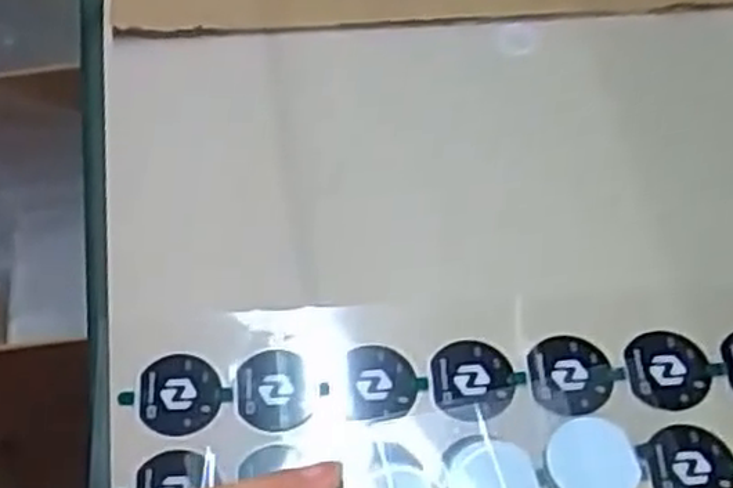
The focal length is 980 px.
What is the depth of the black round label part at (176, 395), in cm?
27.3
